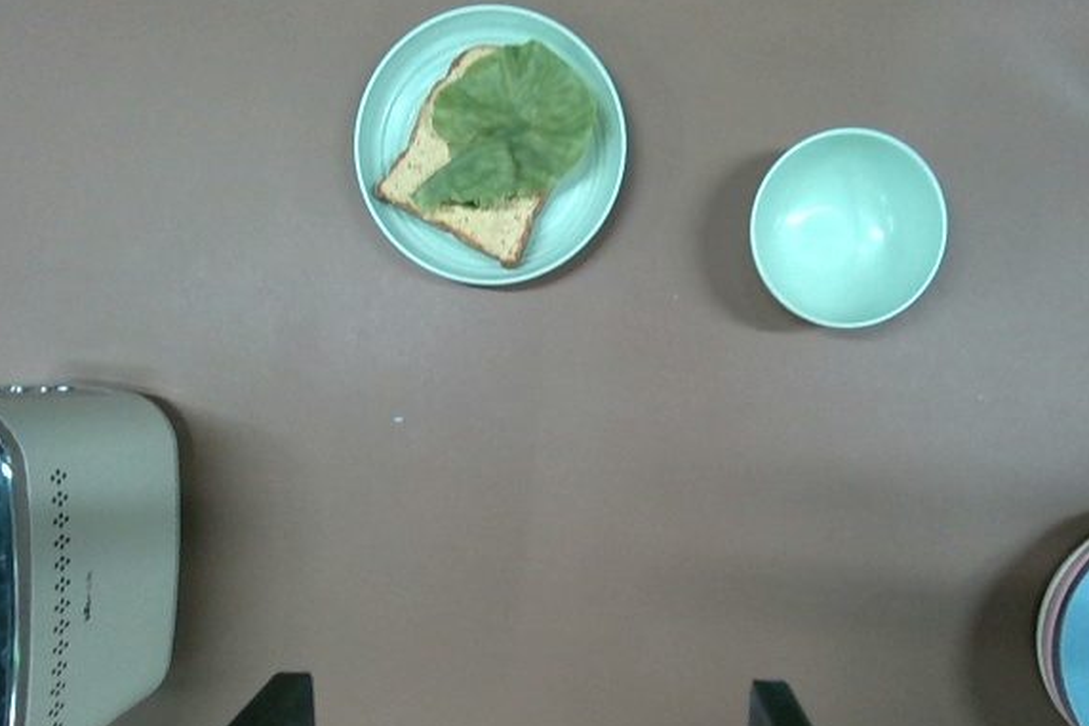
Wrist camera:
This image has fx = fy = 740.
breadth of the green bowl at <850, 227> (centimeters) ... 14.1
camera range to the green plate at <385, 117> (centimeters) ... 55.2
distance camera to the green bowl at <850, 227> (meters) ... 0.552
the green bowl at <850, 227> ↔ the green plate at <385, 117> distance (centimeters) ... 35.9
